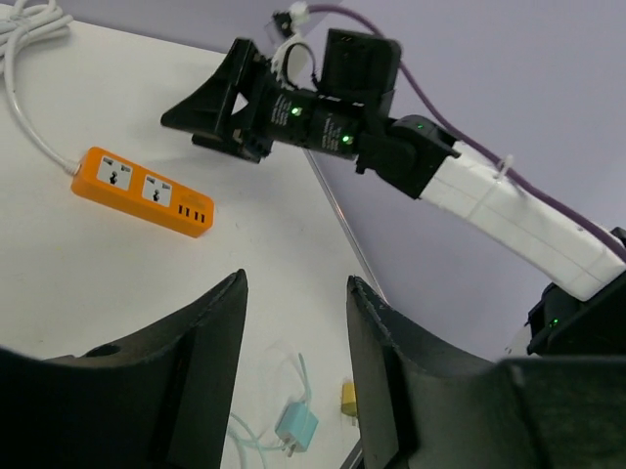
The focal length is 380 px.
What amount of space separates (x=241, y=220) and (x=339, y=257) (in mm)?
232

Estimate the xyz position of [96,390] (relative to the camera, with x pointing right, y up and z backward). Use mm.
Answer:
(-27, -19, -48)

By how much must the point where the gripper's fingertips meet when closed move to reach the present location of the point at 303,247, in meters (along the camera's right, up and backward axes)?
(-0.008, -0.001, -0.517)

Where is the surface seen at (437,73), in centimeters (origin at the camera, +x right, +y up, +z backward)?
(22.8, 29.5, -68.6)

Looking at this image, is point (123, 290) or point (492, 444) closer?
point (492, 444)

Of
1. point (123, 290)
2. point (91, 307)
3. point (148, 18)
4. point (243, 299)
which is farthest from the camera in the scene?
point (148, 18)

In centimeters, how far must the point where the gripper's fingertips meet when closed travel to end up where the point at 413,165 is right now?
23.8

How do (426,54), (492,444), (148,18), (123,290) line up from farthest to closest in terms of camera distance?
(426,54) > (148,18) > (123,290) > (492,444)

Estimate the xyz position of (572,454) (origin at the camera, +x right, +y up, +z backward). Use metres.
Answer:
(0.019, -0.016, -0.028)

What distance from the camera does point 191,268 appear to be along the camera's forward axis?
0.481 m

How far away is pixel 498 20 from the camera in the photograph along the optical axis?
617 mm

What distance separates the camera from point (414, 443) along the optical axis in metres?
0.061

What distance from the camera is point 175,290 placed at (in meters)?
0.452

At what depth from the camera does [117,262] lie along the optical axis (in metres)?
0.415

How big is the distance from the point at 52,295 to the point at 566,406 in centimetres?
42.1

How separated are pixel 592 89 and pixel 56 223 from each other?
2.431 feet

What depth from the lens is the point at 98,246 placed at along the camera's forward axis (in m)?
0.406

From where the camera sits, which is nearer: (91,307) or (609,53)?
(91,307)

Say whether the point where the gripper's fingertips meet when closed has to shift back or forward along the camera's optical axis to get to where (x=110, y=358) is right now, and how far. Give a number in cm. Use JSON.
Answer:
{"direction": "back", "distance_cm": 8.1}

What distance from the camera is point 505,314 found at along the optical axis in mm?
717

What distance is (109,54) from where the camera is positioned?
1.698 feet

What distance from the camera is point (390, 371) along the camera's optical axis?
0.068 m

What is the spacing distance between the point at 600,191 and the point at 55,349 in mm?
753

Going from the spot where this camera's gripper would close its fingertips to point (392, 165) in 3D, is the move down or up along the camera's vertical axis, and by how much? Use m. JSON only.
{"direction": "up", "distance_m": 0.084}

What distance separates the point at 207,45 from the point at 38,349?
1.832ft

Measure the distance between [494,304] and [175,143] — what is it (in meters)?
0.631

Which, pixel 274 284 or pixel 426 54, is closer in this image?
pixel 274 284
